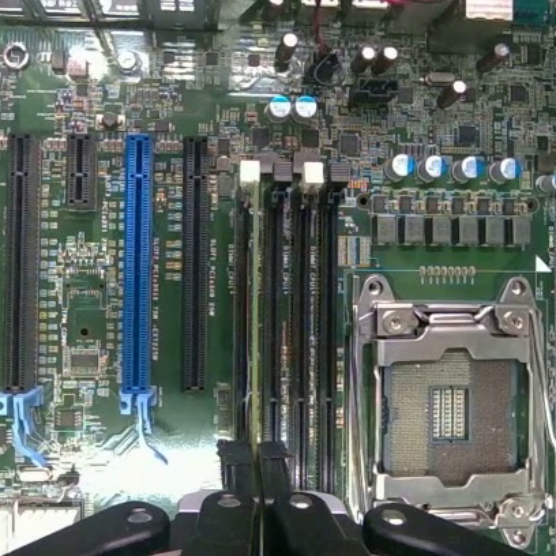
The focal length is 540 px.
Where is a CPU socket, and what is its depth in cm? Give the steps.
Location: (454, 395)
Opposite edges: (346, 408), (549, 412)
Size in pixels = √((549 - 346)² + (412 - 408)²) = 203 px
Real size ≈ 7.9 cm
Distance = focal length × real size / size in pixels = 540 × 7.9 / 203 = 21.0 cm
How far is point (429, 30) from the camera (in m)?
0.203
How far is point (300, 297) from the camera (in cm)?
20.1
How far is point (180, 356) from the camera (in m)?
0.199
